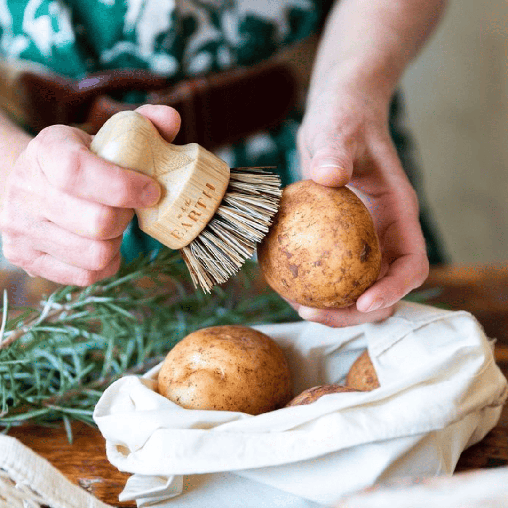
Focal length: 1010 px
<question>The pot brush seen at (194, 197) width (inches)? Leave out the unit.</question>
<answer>2.0</answer>
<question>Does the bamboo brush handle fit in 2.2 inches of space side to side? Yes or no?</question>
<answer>Yes.</answer>
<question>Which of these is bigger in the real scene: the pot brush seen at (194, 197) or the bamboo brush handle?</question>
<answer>pot brush</answer>
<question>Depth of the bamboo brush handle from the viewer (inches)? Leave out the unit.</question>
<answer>19.4</answer>
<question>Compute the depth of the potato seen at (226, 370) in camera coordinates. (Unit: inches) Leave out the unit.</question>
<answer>20.0</answer>
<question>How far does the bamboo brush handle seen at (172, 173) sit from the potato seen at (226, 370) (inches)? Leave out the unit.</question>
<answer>4.1</answer>
